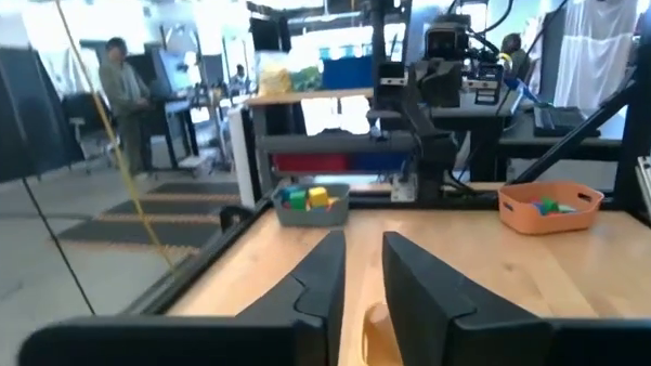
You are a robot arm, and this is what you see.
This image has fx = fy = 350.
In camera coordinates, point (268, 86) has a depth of 2408mm.
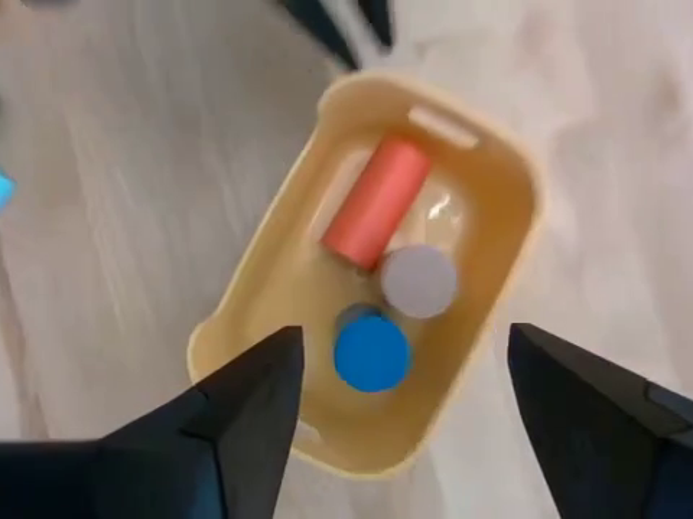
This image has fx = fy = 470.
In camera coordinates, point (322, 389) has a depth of 242mm.
